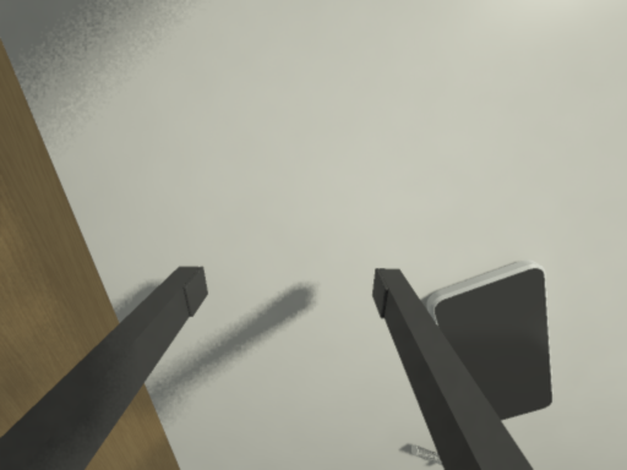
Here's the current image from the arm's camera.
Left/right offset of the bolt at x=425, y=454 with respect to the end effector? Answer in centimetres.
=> Right 11.3 centimetres
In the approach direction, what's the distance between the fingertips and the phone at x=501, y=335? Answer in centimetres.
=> 2.8 centimetres
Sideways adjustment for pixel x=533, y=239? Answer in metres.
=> Right 0.146 metres
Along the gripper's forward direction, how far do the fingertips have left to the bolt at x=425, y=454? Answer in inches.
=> 1.2 inches
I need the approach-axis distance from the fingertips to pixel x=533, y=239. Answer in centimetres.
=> 3.6 centimetres
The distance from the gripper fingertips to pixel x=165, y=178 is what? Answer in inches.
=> 3.3 inches
